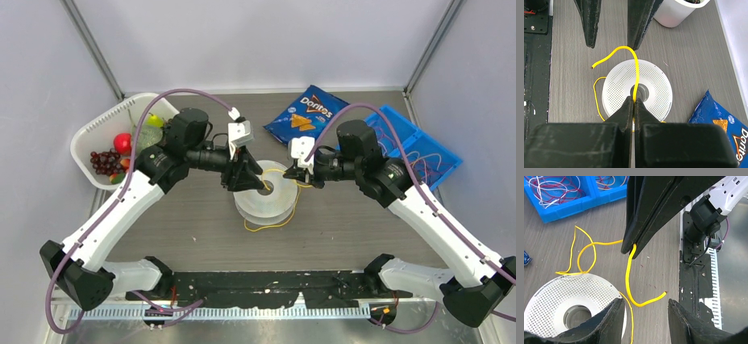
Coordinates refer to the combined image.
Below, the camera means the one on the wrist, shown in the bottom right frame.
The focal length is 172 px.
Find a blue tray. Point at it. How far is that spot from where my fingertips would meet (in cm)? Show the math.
Where the fingertips would meet: pixel (645, 302), depth ≈ 14.9 cm
Blue tray: pixel (566, 211), depth ≈ 45.6 cm
Ahead = object depth - fingertip depth = 45.6 - 14.9 = 30.7 cm
Right of the fingertips ≈ -22.0 cm
Down from the fingertips ≈ -20.7 cm
Distance = √(ahead² + right² + down²) = √(30.7² + (-22.0)² + (-20.7)²) = 43.1 cm
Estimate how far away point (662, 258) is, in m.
0.51
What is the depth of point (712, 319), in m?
0.48
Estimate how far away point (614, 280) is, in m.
0.46
